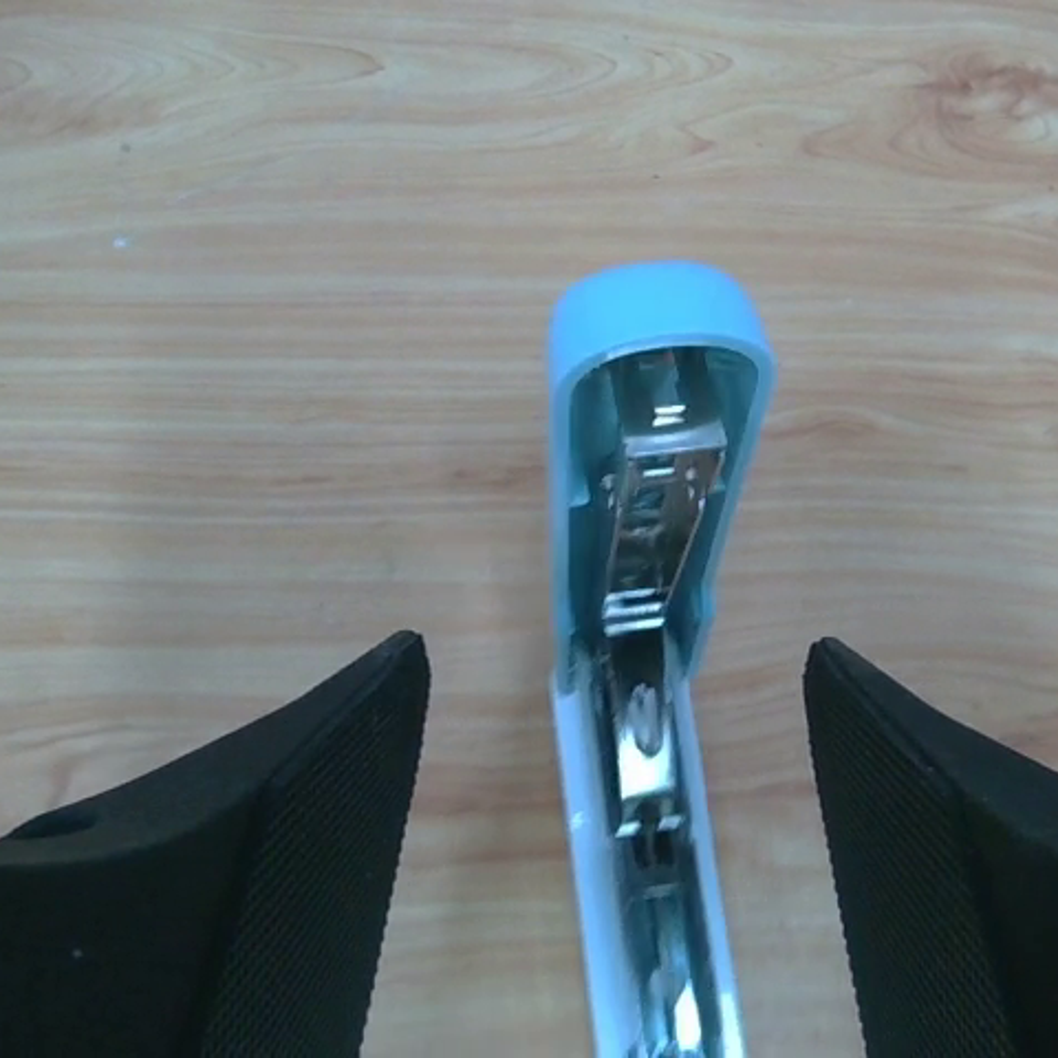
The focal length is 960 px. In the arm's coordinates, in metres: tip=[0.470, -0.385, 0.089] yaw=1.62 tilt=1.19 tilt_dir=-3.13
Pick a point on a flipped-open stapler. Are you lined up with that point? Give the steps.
Flipped-open stapler: at (642, 638)
Going straight down, the gripper lands at: (598, 687)
Gap right in the picture: about 0.007 m
Gap up in the picture: about 0.009 m
Picture right, in the arm's axes = (cos(yaw), sin(yaw)) = (cos(1.62), sin(1.62)) = (-0.049, 0.999)
Picture up, in the arm's axes = (-sin(yaw), cos(yaw)) = (-0.999, -0.049)
Move = gap right * picture right + gap up * picture up = 0.007 * (-0.049, 0.999) + 0.009 * (-0.999, -0.049) = (-0.009, 0.007) m
Goal = tip + move = (0.470, -0.385) + (-0.009, 0.007) = (0.461, -0.378) m
Distance to move = sqrt((-0.009)^2 + 0.007^2) = 0.011 m
Lined up (within 0.02 m)? 0.011 < 0.02, so yes
